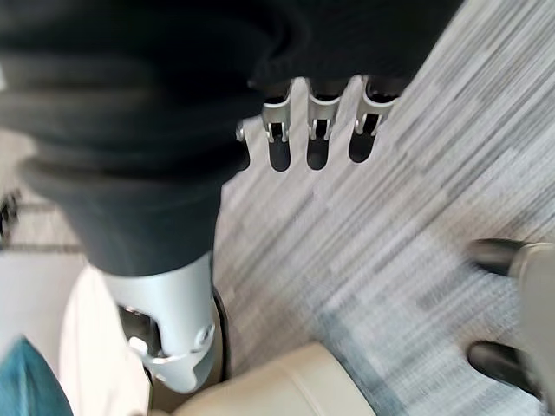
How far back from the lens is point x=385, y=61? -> 2.6 inches
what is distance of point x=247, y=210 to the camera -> 33.6 inches
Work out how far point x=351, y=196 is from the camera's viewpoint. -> 26.3 inches
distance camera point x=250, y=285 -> 32.3 inches
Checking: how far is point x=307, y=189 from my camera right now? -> 29.1 inches
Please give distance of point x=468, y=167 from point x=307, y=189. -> 13.7 inches
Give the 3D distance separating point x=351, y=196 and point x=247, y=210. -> 12.7 inches
